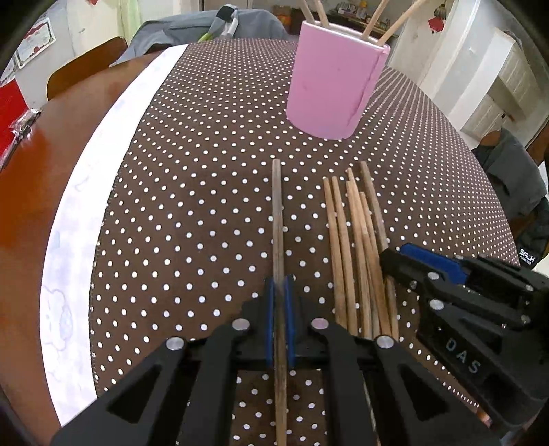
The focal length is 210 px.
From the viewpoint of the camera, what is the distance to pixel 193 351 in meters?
0.063

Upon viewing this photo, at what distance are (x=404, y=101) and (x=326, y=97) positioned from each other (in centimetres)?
26.0

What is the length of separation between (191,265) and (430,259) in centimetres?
14.8

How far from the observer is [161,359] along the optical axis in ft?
0.172

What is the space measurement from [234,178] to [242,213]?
30mm

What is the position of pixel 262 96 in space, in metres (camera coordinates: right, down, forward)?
(-0.016, -0.151, 0.207)

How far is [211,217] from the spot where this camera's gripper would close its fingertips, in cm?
6.0

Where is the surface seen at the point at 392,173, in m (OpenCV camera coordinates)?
(0.110, -0.053, 0.174)

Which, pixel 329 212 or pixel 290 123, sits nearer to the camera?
pixel 329 212

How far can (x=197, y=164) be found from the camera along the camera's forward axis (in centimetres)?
15.1

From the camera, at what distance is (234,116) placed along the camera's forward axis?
0.183 m

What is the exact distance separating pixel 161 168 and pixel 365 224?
0.530ft

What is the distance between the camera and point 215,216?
0.134 m

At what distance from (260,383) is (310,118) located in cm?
20.3

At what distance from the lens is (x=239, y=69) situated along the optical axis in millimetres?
240

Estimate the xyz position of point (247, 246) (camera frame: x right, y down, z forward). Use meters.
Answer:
(-0.017, 0.010, 0.128)

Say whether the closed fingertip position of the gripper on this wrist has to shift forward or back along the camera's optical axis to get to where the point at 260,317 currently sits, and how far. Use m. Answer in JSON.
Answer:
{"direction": "back", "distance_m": 0.048}

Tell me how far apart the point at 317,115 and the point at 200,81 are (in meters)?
0.177

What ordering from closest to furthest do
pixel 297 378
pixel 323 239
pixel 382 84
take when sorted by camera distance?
pixel 297 378, pixel 323 239, pixel 382 84

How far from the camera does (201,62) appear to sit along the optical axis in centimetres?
25.0

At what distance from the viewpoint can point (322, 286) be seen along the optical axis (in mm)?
123

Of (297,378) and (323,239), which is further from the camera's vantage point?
(323,239)

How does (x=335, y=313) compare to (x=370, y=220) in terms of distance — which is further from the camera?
(x=370, y=220)

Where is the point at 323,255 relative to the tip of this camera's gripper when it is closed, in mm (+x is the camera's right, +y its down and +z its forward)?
(30, -18, 1)

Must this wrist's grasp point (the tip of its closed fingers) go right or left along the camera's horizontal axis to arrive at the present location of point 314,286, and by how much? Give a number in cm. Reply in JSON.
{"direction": "right", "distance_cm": 2.3}

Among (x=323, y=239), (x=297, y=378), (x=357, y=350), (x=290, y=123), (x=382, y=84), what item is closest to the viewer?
(x=357, y=350)

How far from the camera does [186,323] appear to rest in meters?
0.103
